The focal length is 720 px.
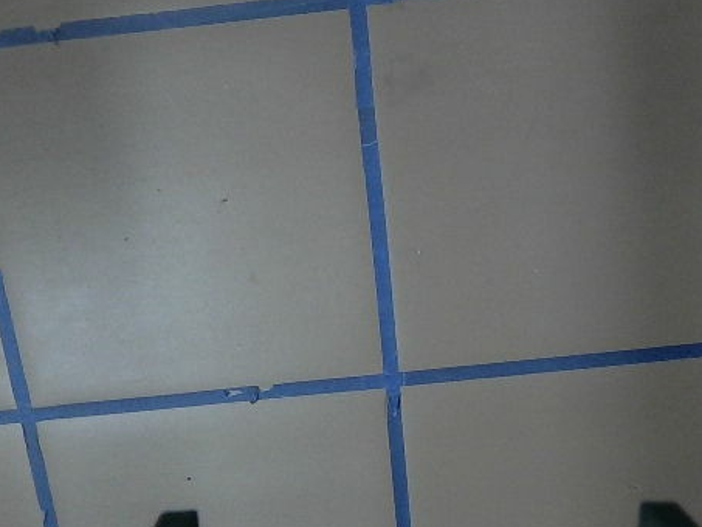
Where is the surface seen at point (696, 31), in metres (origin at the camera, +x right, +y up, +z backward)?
(0.205, 0.137, -0.424)

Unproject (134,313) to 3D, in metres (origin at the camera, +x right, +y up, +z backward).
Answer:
(-0.141, -0.033, -0.470)

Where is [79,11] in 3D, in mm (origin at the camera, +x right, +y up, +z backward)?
(-160, 149, -427)

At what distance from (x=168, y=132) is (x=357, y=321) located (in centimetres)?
16.8

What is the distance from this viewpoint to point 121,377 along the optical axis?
0.481 meters

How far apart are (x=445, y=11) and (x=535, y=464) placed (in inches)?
11.90

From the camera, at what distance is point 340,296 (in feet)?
1.528

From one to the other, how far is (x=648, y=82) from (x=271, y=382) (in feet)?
0.991

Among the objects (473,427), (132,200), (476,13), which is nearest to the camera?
(476,13)

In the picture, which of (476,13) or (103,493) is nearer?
(476,13)

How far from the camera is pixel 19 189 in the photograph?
45.2cm

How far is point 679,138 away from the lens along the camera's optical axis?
43.9 centimetres

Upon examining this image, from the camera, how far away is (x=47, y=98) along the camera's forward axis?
43.9cm

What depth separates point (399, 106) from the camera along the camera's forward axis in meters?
0.437

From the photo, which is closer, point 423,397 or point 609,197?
point 609,197

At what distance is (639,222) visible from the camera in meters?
0.451

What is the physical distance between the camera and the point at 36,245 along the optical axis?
461 mm

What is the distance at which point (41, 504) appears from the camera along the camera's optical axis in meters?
0.504

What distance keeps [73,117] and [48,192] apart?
0.166 feet

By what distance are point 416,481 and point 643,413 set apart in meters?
0.160

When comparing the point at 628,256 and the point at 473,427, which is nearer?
the point at 628,256

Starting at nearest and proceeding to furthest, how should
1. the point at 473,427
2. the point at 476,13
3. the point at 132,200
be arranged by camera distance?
1. the point at 476,13
2. the point at 132,200
3. the point at 473,427

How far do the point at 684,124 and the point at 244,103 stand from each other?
0.880 ft
